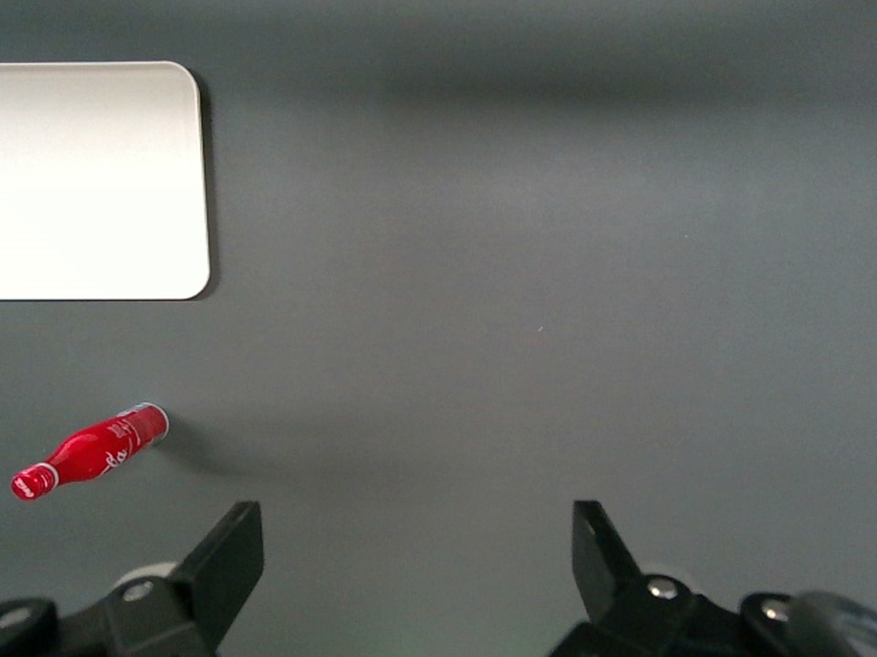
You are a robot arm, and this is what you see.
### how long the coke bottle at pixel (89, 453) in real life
18.2 centimetres.

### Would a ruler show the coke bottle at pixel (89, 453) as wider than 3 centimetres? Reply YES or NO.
YES.

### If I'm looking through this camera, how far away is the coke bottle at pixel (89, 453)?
52.9 centimetres.

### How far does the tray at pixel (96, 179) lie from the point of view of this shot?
61.3 centimetres.

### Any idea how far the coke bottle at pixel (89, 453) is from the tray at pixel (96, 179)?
31.7 centimetres.

